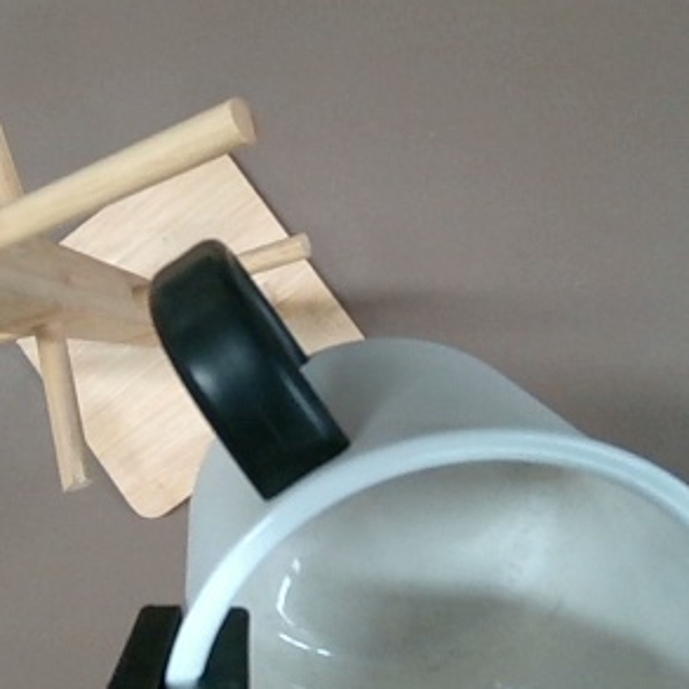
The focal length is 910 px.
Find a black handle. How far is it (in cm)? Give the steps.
Pixel: (233, 353)
Edge pixels: (173, 263), (310, 469)
Size in pixels = √((310 − 173)² + (469 − 263)²) = 247 px
True size ≈ 3.6 cm
Distance from the camera = focal length × true size ÷ size in pixels = 910 × 3.6 ÷ 247 = 13.3 cm
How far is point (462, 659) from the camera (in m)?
0.203
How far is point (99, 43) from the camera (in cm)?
52.6
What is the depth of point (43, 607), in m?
0.523
